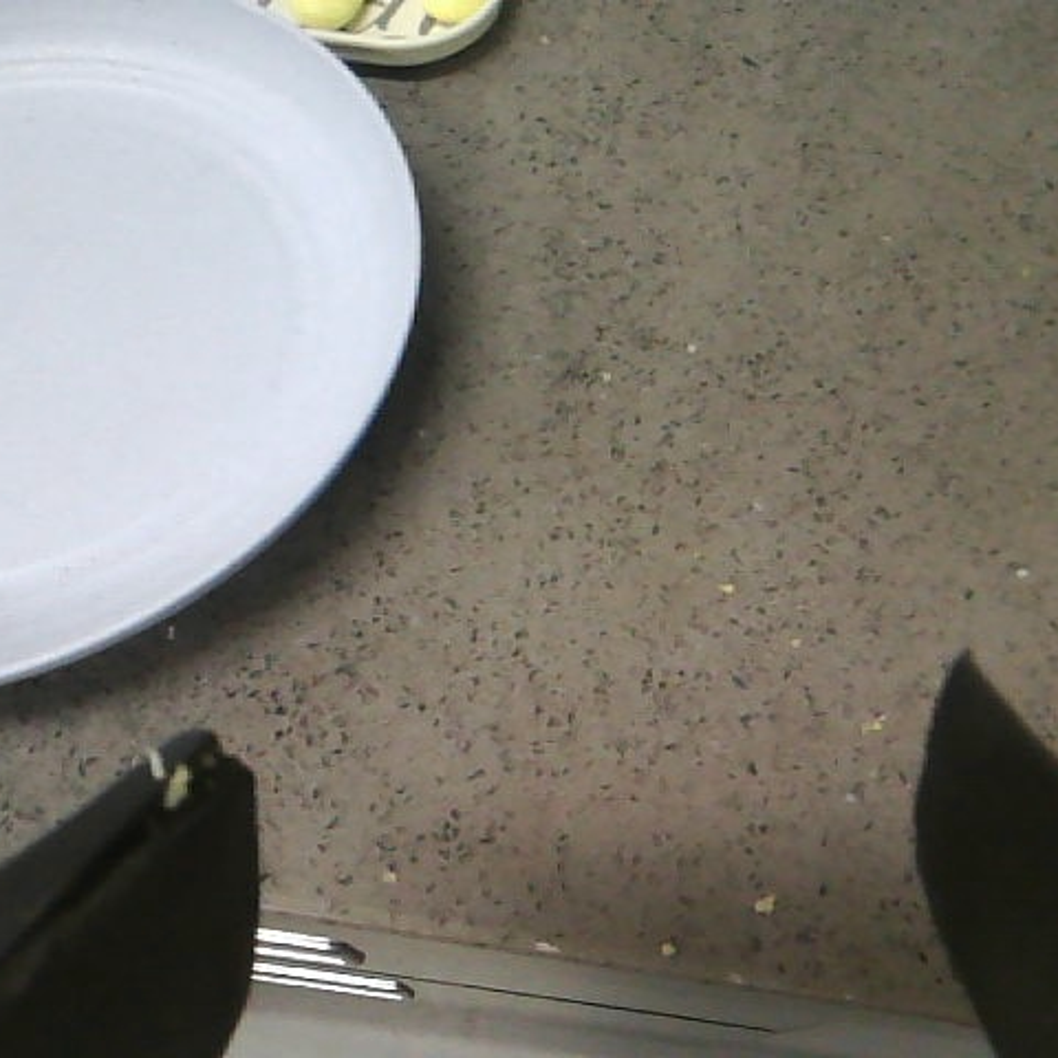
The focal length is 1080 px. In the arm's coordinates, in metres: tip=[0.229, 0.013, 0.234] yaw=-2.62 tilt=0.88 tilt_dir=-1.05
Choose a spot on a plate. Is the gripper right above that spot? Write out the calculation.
Plate: pixel (139, 247)
Going straight down, the gripper lands at: (584, 963)
Gap right in the image ~ -0.122 m
Gap up in the image ~ 0.188 m
Image right, in the arm's axes = (cos(yaw), sin(yaw)) = (cos(-2.62), sin(-2.62)) = (-0.867, -0.498)
Image up, in the arm's axes = (-sin(yaw), cos(yaw)) = (0.498, -0.867)
Move = gap right * image right + gap up * image up = -0.122 * (-0.867, -0.498) + 0.188 * (0.498, -0.867) = (0.199, -0.102) m
Target = tip + move = (0.229, 0.013) + (0.199, -0.102) = (0.428, -0.089) m
Distance to move = sqrt(0.199**2 + (-0.102)**2) = 0.224 m
Lined up (within 0.02 m)? 0.224 >= 0.02, so no
